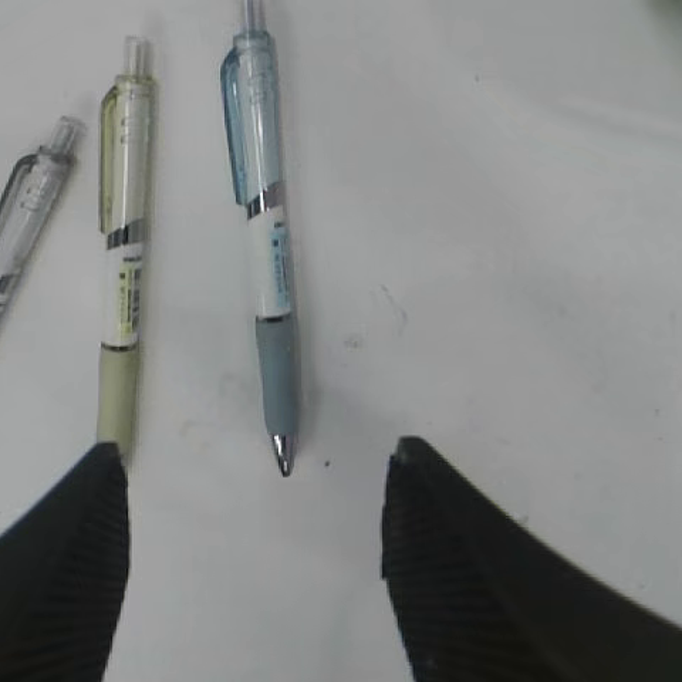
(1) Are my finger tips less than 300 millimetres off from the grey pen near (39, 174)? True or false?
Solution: True
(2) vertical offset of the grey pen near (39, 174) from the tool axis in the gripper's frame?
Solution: 23 millimetres up
